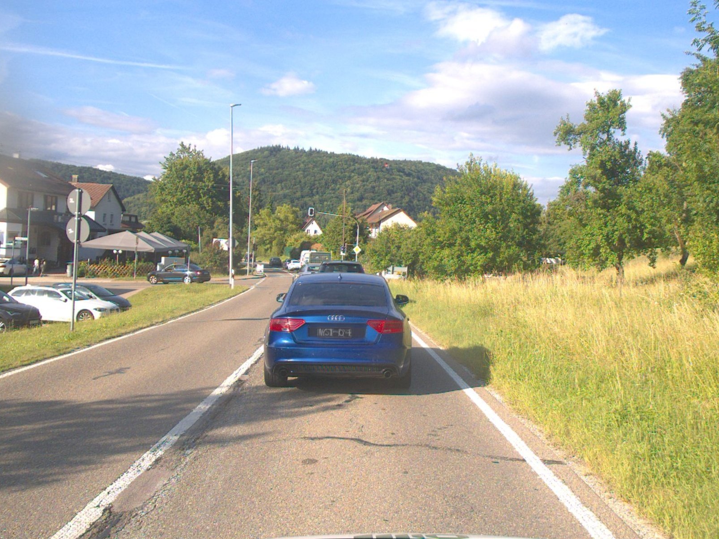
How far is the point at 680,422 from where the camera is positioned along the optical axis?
6079 millimetres

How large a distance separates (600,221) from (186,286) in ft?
88.1

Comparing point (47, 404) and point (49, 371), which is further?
point (49, 371)

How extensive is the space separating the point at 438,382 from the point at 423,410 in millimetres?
1867

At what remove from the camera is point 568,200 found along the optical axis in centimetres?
3327

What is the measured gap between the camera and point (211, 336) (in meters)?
15.2

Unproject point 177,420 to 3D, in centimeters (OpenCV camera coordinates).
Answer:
(-176, 140, 708)

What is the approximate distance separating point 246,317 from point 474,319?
21.4ft

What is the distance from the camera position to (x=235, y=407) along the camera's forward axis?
7.83m

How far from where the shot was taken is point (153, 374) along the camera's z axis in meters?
10.0

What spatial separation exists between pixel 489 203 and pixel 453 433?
97.5 ft

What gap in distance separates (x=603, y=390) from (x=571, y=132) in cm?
2498

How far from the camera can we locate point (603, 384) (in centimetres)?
801

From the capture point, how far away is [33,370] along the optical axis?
10.4 meters

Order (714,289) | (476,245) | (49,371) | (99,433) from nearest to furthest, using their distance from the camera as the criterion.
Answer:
1. (99,433)
2. (49,371)
3. (714,289)
4. (476,245)

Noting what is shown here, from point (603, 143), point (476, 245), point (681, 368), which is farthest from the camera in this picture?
point (476, 245)

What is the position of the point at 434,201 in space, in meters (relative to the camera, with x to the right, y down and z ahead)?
(3.84, -3.30, 37.11)

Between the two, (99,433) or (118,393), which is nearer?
(99,433)

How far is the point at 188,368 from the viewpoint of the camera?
1064 cm

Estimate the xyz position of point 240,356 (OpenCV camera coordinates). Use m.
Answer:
(-1.96, 1.37, 12.00)

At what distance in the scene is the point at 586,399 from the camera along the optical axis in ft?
24.9

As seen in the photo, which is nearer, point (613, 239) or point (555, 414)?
point (555, 414)

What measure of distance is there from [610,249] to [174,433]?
93.4 feet
